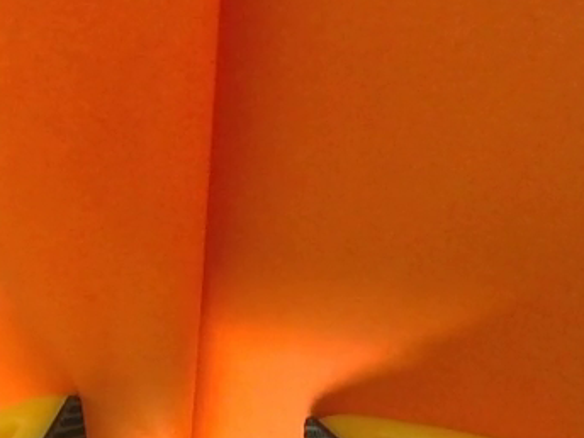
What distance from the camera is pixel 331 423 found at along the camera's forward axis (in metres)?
0.084

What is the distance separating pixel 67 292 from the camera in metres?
0.087

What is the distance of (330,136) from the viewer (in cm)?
6.4

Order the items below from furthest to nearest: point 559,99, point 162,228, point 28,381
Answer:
point 28,381
point 162,228
point 559,99

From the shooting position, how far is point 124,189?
0.250ft

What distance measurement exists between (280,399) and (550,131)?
0.047 meters

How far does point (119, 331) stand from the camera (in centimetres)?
8.8

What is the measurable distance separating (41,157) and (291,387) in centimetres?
4.2

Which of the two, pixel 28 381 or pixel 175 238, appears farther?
pixel 28 381

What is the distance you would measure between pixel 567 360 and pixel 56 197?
0.192 feet

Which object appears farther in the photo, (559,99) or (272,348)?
(272,348)

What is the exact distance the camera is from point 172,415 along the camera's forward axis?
0.307 feet

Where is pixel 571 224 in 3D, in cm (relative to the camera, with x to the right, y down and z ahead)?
(2.4, 0.0, 6.1)

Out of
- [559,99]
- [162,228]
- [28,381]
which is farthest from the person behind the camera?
[28,381]

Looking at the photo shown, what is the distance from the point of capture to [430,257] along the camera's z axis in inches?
2.68

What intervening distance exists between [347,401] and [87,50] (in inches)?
2.04

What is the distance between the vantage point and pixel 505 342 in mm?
71

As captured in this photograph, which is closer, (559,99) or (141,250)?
(559,99)

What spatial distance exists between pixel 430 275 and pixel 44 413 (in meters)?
0.049

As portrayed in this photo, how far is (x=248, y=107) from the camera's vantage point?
0.066m

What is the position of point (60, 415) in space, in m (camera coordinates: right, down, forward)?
(-0.029, 0.024, 0.081)

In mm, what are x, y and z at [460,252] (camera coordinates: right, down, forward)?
(16, 3, 66)
